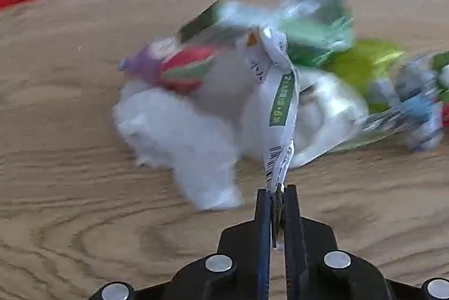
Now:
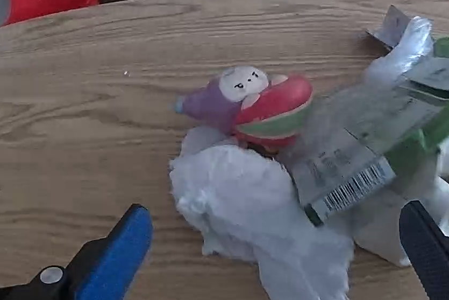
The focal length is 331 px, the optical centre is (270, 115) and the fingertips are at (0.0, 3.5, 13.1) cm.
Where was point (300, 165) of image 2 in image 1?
[204, 100]
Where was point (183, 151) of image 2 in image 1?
[121, 97]
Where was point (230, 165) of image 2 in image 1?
[154, 102]
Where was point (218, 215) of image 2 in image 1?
[143, 134]
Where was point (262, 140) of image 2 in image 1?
[179, 84]
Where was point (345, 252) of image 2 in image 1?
[232, 155]
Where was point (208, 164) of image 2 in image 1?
[138, 102]
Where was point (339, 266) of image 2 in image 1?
[228, 163]
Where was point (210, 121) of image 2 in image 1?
[142, 75]
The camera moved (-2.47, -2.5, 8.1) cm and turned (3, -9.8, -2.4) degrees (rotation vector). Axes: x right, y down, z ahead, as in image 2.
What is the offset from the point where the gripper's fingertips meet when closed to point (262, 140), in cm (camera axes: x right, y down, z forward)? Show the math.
In image 1: (179, 84)
Lens distortion: small
Corrected for the turn = (179, 84) rotated by (-3, 9.8, 2.4) degrees = (239, 100)
Disparity in y = 100 - 140 = -40 px
Pixels from centre = 100 - 115 = -15 px
Depth = (focal length * move down - pixels from centre * move ahead) / disparity = (331 * (-2.5) - (-15) * 8.1) / (-40) = (-827.5 - (-121.5)) / (-40) = -706 / (-40) = 17.6 cm
Right of the camera = (x - centre x) * depth / focal length = (262 - 270) * 17.6 / 331 = -0.4 cm
Down from the camera = (y - centre y) * depth / focal length = (140 - 115) * 17.6 / 331 = 1.3 cm
From the fingertips = (right, down, depth) - fingertips = (-0.4, 1.3, 17.6) - (0.0, 3.5, 13.1) = (-0.4, -2.2, 4.5) cm
If I closed now, would that point be between the fingertips? no
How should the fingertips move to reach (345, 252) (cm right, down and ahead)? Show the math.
In image 1: (232, 155)
Lens distortion: too large to triangulate
Depth by eye ≈ 14.3 cm
Right of the camera ≈ 3.5 cm
Down from the camera ≈ 6.4 cm
From the fingertips = (right, down, depth) - fingertips = (3.5, 6.4, 14.3) - (0.0, 3.5, 13.1) = (3.5, 2.9, 1.2) cm
If I closed now, would that point be between the fingertips? no
